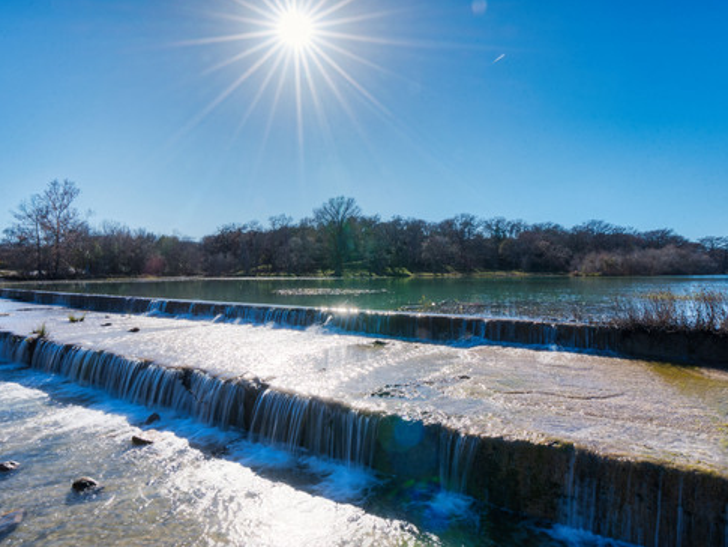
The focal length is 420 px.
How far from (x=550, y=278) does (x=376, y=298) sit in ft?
131

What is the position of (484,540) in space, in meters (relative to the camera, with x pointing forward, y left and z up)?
(4.45, -1.26, -2.82)

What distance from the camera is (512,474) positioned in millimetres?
4951

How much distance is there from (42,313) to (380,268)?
61.5 metres

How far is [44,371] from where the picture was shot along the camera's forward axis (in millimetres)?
11639

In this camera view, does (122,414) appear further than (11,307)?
No

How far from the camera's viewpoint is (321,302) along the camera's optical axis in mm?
27224

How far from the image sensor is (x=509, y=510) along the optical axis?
5.01m

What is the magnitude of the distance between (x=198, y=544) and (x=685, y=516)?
481 cm

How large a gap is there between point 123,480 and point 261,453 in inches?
76.3

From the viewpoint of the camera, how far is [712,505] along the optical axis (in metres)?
3.94

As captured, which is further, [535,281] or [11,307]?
[535,281]

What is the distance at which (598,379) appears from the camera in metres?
8.30

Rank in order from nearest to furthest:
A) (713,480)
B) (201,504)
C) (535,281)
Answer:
(713,480) < (201,504) < (535,281)

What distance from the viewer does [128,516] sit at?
15.9 feet

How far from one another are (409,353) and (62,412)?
7803 millimetres

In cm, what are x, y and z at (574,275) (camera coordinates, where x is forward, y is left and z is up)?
(6900, -3389, -48)

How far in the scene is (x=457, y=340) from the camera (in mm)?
12861

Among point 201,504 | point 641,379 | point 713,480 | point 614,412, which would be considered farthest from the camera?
point 641,379

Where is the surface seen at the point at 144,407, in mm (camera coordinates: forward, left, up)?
(8786, 4588, -2824)

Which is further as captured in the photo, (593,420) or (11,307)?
(11,307)

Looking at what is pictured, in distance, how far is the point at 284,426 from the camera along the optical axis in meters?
6.94

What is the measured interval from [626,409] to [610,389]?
1177 mm
